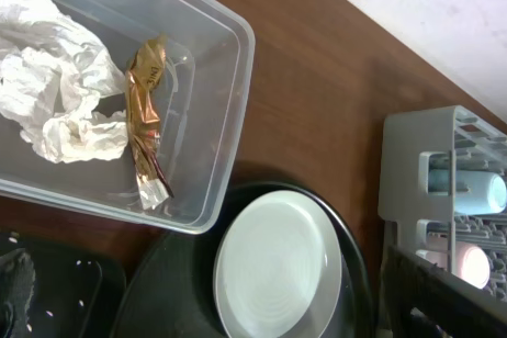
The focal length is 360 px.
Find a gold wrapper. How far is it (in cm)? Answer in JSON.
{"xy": [145, 72], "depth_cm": 32.8}
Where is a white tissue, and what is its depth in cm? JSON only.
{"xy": [18, 54], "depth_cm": 26.2}
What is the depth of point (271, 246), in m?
0.420
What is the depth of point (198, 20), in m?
0.317
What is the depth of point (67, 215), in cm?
31.5
